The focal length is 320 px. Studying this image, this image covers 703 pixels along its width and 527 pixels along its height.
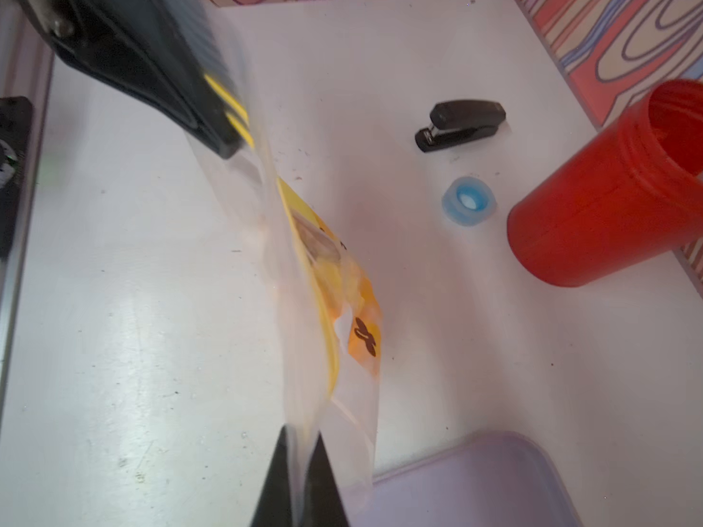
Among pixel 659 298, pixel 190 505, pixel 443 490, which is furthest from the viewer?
pixel 659 298

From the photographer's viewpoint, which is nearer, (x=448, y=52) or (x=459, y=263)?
(x=459, y=263)

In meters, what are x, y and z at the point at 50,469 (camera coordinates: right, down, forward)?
(-0.245, 0.158, 0.230)

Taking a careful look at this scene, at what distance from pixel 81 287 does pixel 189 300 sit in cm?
10.6

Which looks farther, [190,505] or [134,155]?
[134,155]

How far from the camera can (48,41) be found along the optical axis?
9.8 centimetres

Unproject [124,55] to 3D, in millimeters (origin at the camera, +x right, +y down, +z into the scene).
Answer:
(-80, -68, 101)

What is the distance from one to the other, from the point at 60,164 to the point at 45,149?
2.9 centimetres

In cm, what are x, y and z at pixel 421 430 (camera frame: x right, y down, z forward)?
(6.0, 14.0, 30.4)

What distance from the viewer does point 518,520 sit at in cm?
29.6

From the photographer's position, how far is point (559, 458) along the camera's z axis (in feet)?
1.056

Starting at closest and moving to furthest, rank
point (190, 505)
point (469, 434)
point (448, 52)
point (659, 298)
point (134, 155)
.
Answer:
point (190, 505)
point (469, 434)
point (134, 155)
point (659, 298)
point (448, 52)

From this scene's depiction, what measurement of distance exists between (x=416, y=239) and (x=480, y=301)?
89 mm

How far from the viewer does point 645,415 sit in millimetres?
354

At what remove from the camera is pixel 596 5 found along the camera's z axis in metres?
0.487

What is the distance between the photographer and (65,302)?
0.895 ft

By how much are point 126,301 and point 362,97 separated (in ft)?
1.208

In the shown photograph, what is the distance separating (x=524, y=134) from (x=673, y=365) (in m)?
0.286

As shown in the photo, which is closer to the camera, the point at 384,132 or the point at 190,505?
the point at 190,505

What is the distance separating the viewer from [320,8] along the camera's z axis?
0.486 m

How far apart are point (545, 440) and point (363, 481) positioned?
174mm

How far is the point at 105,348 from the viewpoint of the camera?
0.268 meters

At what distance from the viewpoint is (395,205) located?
15.10 inches
